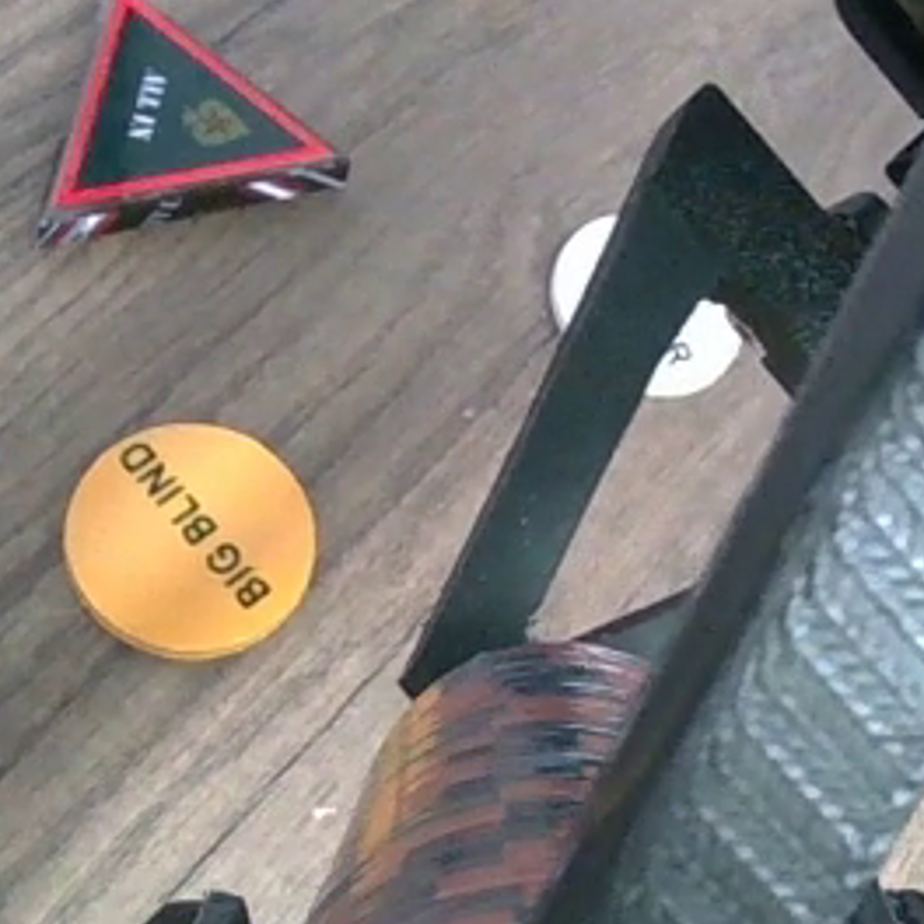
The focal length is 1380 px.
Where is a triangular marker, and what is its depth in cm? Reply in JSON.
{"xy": [173, 138], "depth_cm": 29.1}
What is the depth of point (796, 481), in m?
0.053
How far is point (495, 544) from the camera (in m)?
0.148
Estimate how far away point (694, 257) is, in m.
0.149
